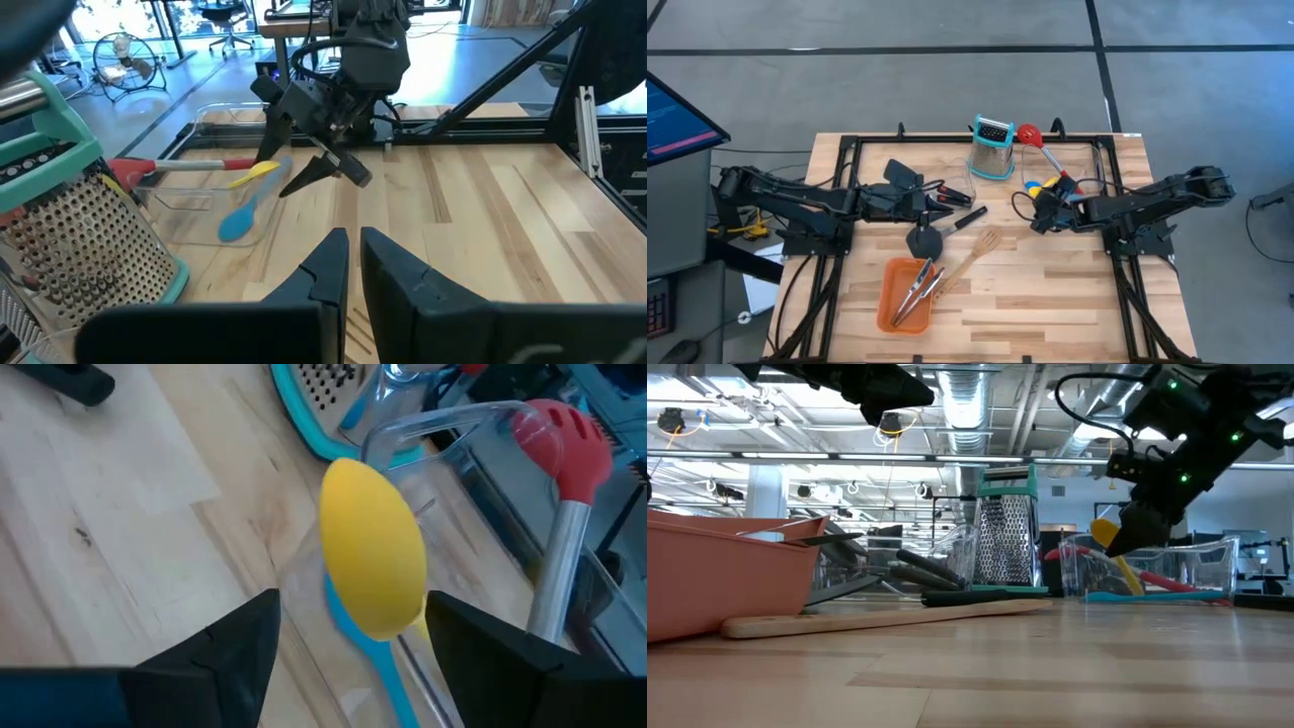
The red slotted spoon at (565, 436): does the gripper go up or down in its camera picture to point straight at it? Reply in plain English. Go up.
you're the gripper. is the blue spoon at (379, 657) less than 5 centimetres from your fingertips? Reply YES or NO. NO
Compute the lateral displacement of the red slotted spoon at (565, 436) from the center of the fingertips. Reply in plain English. 14.1 centimetres to the right or so.
Please estimate how far the red slotted spoon at (565, 436) lies ahead of the gripper tips along its pointing axis. Reply in plain English. The red slotted spoon at (565, 436) is 12.1 centimetres ahead.
Quick one: gripper-relative move to the yellow spoon at (373, 561), all three components? Reply in plain English. Roughly 0.2 centimetres to the right, 2.4 centimetres up and 2.0 centimetres back.
